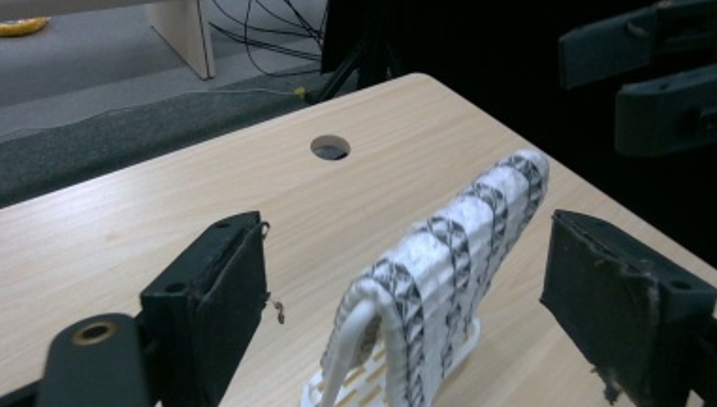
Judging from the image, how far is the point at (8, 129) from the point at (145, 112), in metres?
Approx. 0.39 m.

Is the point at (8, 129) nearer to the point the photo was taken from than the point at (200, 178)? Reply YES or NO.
NO.

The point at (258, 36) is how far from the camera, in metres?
Approx. 1.97 m.

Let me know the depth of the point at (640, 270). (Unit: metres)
Approx. 0.06 m.

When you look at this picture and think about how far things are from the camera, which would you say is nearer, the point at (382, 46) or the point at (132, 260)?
The point at (132, 260).

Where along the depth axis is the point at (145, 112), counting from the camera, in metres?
Approx. 1.49 m.

